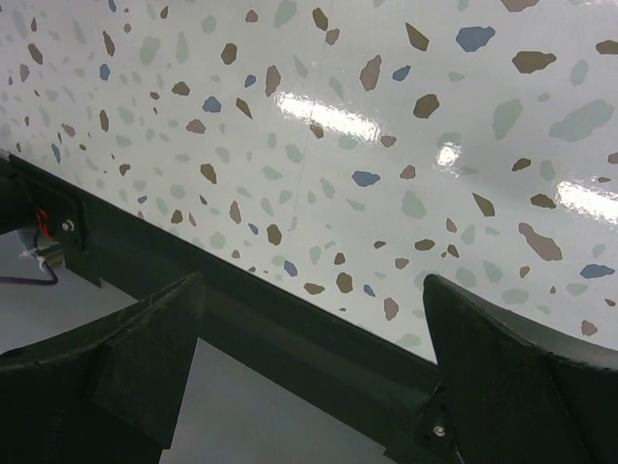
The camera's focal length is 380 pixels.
- Looking at this photo, is the point at [302, 425] farther from the camera than the point at [357, 63]? Answer yes or no.
= yes
- How far from the camera would you say the point at [46, 383] is? (Unit: centimetres) Just the number.
= 6.2
- Camera-to-point at [107, 415] range? (Unit: centimetres) Just the number.
= 8.1
- Depth check: which is nearer the camera, the point at [542, 449] or the point at [250, 64]?
= point at [542, 449]
- Estimate depth: the point at [349, 221]. (Unit: centimetres) Just the number.
= 27.9
